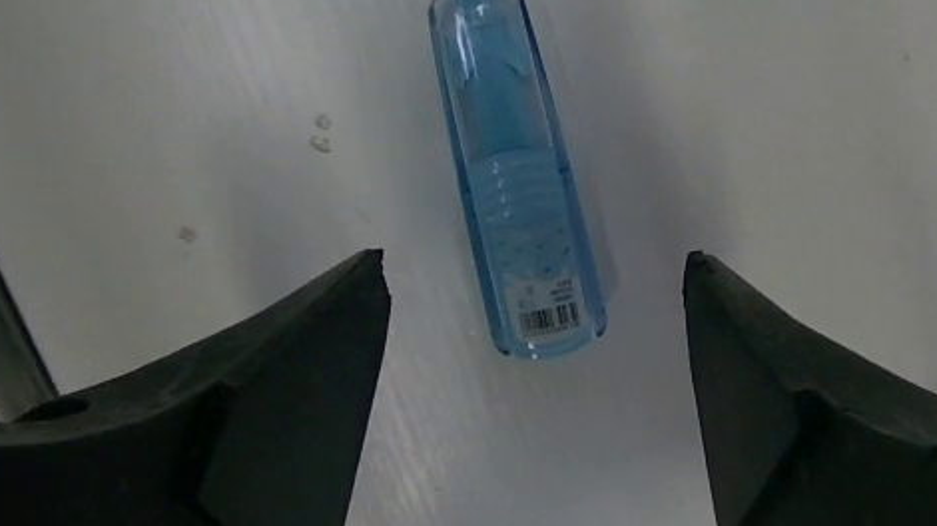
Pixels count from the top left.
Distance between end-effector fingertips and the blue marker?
2.2 cm.
